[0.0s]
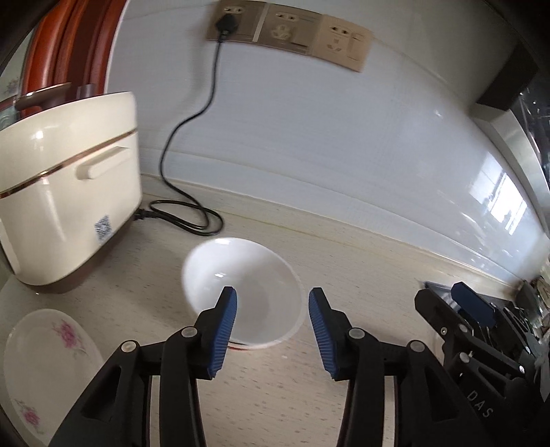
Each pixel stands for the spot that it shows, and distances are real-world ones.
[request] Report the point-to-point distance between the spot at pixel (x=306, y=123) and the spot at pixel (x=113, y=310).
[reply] 0.37 m
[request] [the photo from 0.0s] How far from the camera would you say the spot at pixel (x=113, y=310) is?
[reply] 0.19 m
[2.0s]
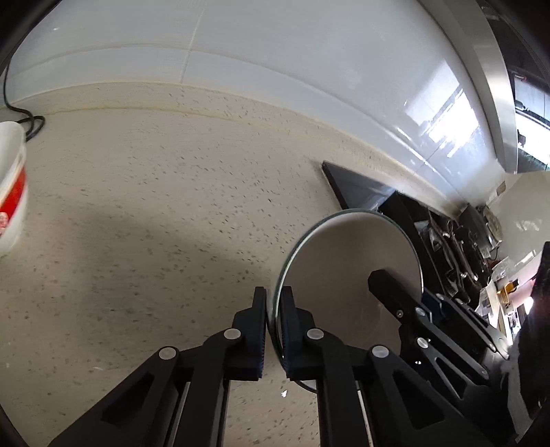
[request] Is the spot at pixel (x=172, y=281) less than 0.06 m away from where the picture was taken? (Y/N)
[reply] N
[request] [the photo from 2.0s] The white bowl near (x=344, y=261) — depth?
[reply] 0.13 m
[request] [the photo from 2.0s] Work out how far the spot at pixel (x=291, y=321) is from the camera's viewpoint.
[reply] 0.08 m
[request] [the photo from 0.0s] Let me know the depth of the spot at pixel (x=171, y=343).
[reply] 0.07 m
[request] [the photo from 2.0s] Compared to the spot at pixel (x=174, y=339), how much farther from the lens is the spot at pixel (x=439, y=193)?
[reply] 0.45 m
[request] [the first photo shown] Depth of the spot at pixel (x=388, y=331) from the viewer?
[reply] 0.26 m
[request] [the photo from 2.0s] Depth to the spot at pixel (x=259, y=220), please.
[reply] 0.19 m
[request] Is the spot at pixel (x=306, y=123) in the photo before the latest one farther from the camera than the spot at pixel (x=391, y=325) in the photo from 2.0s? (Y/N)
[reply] Y
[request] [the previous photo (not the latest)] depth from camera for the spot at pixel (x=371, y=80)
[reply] 0.24 m
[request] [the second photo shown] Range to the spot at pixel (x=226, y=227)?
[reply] 0.17 m
